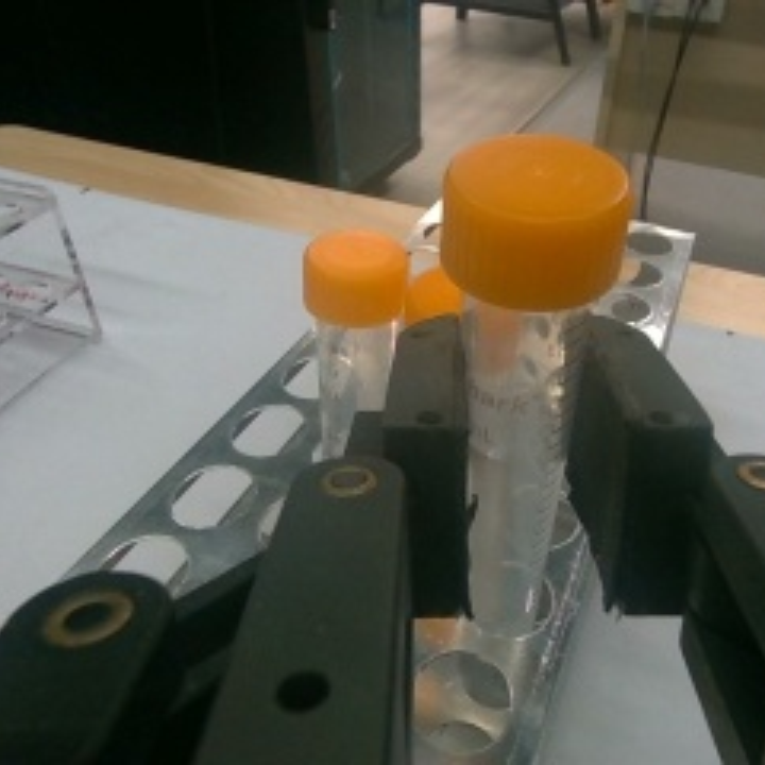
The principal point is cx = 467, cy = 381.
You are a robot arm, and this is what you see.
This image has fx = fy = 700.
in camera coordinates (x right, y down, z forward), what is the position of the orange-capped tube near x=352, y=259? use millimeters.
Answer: (-22, -24, 135)
